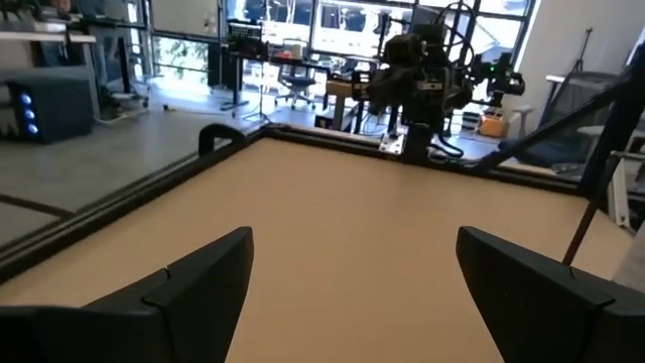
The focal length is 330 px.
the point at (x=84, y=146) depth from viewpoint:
3.0 meters
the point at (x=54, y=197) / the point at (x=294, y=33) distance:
3.3 meters
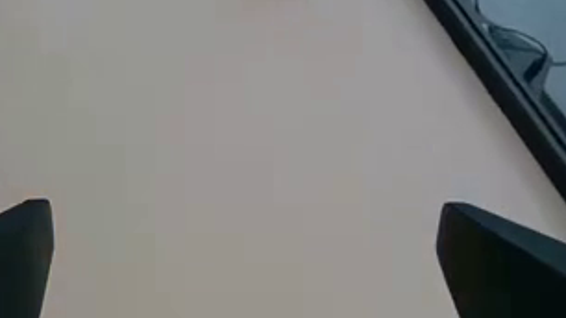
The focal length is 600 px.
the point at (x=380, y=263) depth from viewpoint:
0.4 meters
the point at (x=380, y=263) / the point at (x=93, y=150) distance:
0.2 meters
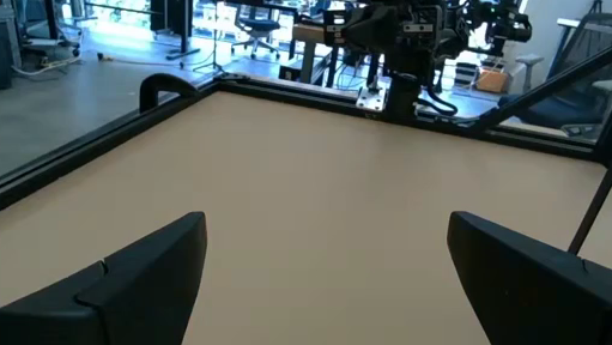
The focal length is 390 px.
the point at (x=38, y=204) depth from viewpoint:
0.4 meters
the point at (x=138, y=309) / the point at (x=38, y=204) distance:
0.4 meters
